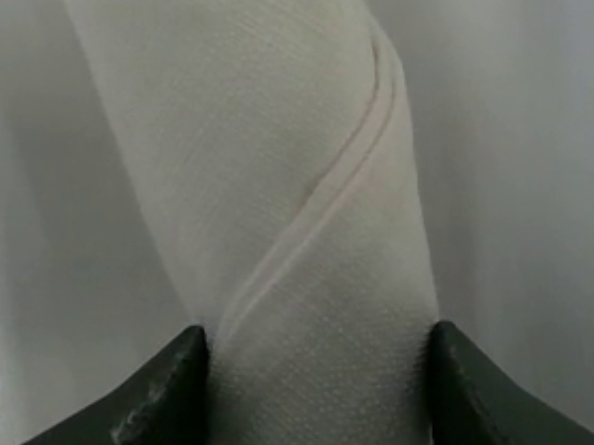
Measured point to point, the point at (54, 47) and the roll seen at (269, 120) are 0.045 m apart.
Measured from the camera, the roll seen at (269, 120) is 0.128 m away.
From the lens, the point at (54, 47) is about 0.146 m away.
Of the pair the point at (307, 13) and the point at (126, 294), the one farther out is the point at (126, 294).
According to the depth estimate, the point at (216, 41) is 0.127 m from the camera.
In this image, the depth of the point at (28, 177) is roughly 0.146 m.
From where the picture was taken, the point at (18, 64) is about 0.145 m away.
